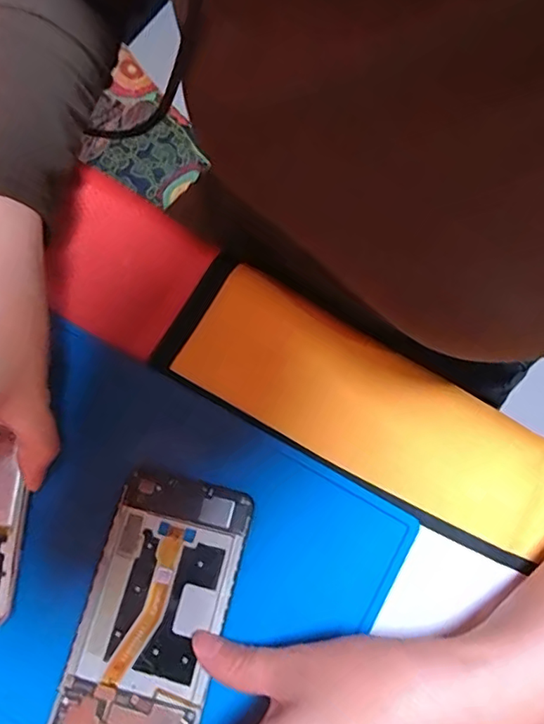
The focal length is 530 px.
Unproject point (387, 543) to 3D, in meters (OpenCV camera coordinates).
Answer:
(0.062, 0.097, 0.281)

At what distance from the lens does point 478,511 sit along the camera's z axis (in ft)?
0.96

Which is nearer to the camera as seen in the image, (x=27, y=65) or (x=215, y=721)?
(x=215, y=721)

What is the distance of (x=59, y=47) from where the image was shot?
0.30 metres

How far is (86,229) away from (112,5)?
14.8cm

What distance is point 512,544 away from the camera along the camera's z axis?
282mm

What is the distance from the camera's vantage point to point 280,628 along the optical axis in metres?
0.27

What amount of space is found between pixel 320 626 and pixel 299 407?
0.392ft

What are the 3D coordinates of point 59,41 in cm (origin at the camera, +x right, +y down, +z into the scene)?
(-11.9, -17.8, 30.4)

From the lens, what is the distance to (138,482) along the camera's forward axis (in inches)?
11.27

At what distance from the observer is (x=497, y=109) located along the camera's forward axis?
169mm

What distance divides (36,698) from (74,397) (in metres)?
0.16

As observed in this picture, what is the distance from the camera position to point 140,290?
0.34 m

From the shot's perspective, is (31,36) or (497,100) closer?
(497,100)

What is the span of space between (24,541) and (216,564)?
0.10 meters

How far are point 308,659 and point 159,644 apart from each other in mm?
84

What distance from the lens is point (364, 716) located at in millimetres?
201

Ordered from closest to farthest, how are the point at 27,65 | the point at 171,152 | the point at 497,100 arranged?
1. the point at 497,100
2. the point at 27,65
3. the point at 171,152

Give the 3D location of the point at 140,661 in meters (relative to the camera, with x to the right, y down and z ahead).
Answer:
(-0.066, 0.150, 0.261)

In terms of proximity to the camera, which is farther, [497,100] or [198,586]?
[198,586]

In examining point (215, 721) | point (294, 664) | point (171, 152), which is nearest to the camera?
point (294, 664)

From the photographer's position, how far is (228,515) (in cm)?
27.9

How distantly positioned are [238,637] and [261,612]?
0.02 m
